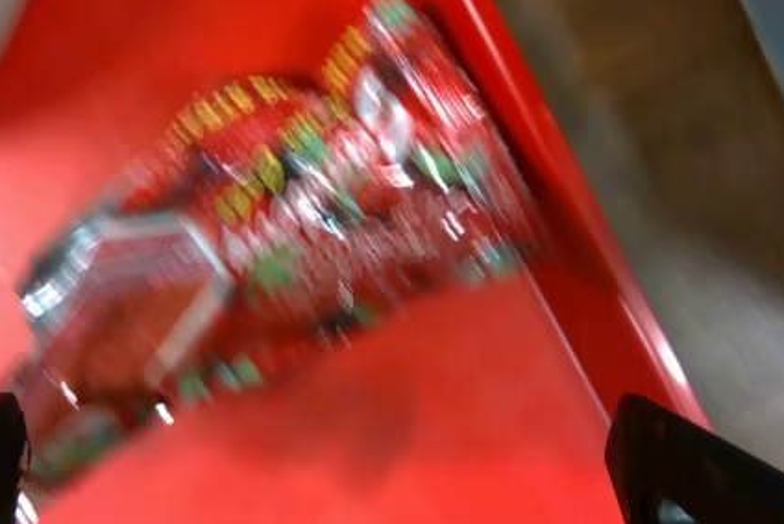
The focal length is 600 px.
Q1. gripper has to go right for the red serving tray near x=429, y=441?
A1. yes

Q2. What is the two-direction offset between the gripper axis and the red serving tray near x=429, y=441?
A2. 0.026 m to the right, then 0.037 m down.

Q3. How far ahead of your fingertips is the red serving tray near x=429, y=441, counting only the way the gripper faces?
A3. Approximately 0.032 m.

